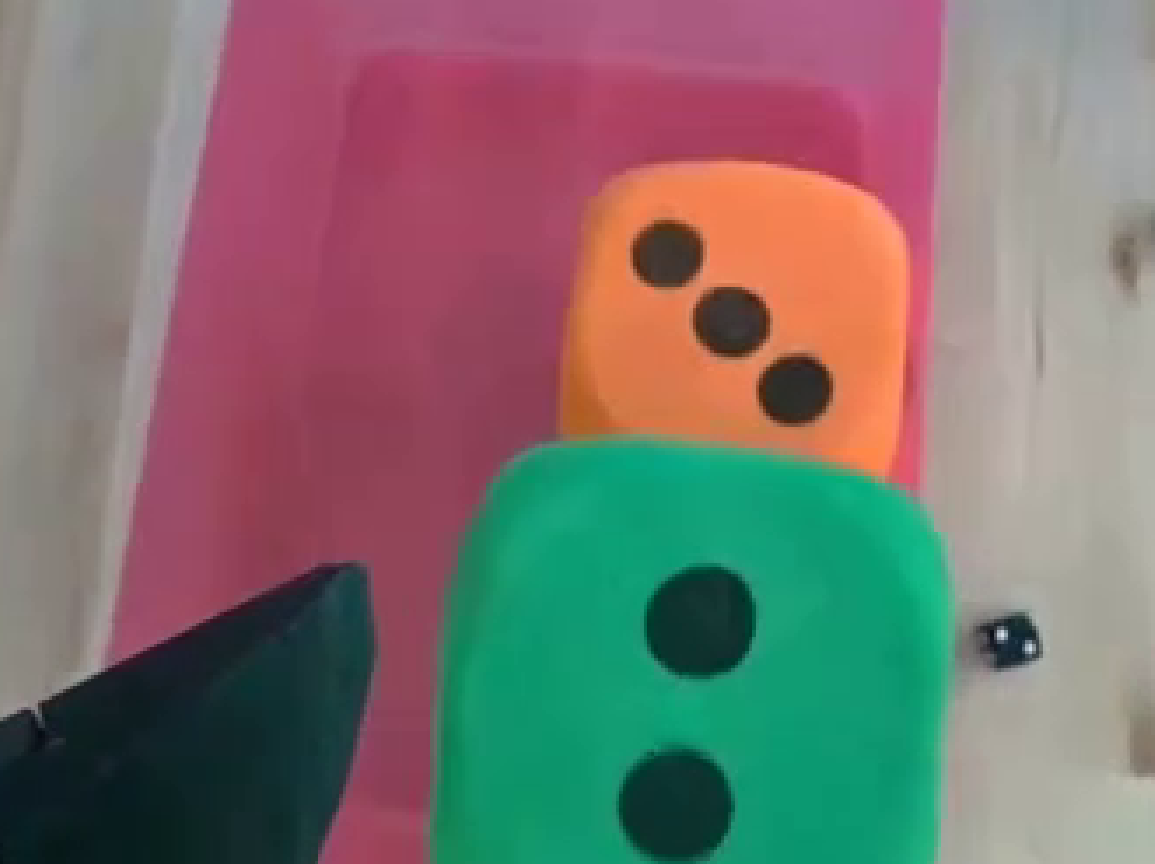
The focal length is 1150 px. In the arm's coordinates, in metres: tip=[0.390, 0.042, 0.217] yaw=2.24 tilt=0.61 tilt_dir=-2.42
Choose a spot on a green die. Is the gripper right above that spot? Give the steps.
Green die: at (684, 704)
Where the gripper would land: (788, 656)
Offset right in the image ≈ -0.015 m
Offset up in the image ≈ -0.008 m
Image right, in the arm's axes = (cos(yaw), sin(yaw)) = (cos(2.24), sin(2.24)) = (-0.620, 0.784)
Image up, in the arm's axes = (-sin(yaw), cos(yaw)) = (-0.784, -0.620)
Move = offset right × image right + offset up × image up = -0.015 × (-0.620, 0.784) + (-0.008) × (-0.784, -0.620) = (0.016, -0.007) m
Goal = tip + move = (0.390, 0.042) + (0.016, -0.007) = (0.406, 0.035) m
Distance to move = √(0.016² + (-0.007)²) = 0.017 m
Lined up (within 0.02 m)? 0.017 < 0.02, so yes
